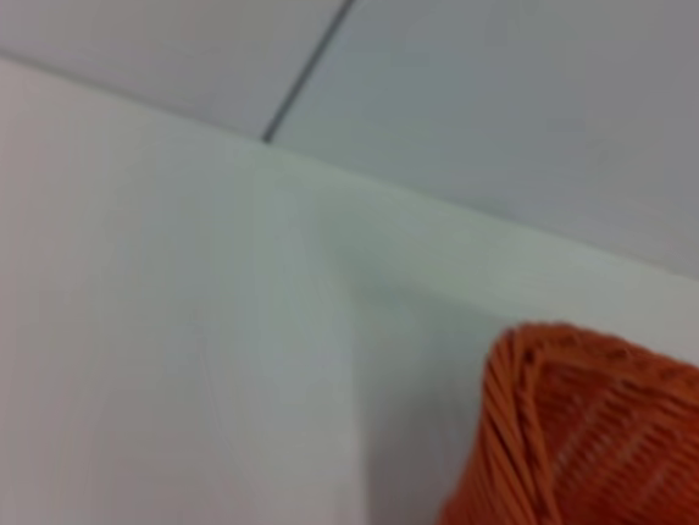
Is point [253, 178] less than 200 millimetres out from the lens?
No.
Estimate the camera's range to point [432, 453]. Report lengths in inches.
11.9 inches.
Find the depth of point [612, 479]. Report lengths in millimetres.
313 millimetres.
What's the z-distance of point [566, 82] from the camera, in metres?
0.340 metres.
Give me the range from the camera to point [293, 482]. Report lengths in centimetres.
26.2 centimetres.
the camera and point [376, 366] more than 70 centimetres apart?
No.
